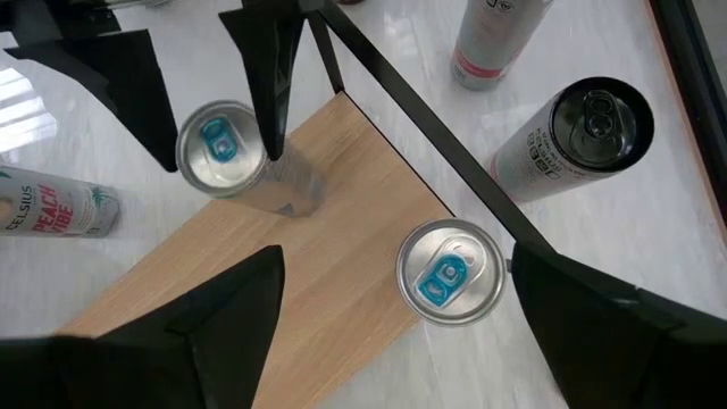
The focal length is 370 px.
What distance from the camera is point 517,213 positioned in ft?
0.593

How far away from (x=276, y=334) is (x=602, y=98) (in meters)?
0.282

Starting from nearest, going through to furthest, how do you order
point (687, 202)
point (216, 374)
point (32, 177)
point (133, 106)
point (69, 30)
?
1. point (216, 374)
2. point (69, 30)
3. point (133, 106)
4. point (32, 177)
5. point (687, 202)

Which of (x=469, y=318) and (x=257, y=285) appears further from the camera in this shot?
(x=469, y=318)

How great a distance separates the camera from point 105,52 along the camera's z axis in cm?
15.9

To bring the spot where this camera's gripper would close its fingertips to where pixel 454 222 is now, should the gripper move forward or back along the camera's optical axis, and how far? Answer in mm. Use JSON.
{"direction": "forward", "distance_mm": 65}

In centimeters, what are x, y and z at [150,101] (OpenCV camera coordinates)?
(-10.3, -5.1, 17.8)

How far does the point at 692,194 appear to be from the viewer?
13.13 inches

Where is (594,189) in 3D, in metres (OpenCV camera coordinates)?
(0.218, -0.015, 0.343)

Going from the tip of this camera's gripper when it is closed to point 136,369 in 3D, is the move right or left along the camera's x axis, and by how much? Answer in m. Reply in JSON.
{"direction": "left", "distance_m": 0.038}

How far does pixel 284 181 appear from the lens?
0.216 meters

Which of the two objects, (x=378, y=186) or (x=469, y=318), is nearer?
(x=469, y=318)

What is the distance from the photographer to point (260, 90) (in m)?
0.161

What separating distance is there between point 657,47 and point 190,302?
459 millimetres

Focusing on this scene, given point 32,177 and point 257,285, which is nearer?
point 257,285

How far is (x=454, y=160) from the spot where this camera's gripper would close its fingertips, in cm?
9.2

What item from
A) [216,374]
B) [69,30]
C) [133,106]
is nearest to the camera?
[216,374]

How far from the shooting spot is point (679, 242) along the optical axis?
33.0 centimetres

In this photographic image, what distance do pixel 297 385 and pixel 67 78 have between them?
0.420 m

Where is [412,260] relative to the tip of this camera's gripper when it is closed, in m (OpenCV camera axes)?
(0.013, 0.007, 0.062)

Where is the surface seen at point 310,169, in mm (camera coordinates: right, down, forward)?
(-38, -26, 272)

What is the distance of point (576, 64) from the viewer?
1.176 feet

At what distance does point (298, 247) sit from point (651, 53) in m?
0.382

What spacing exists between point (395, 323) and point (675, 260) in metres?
0.261

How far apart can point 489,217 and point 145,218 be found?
34.8 centimetres

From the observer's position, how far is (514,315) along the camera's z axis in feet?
1.102

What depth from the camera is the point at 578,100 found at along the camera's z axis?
20.2cm
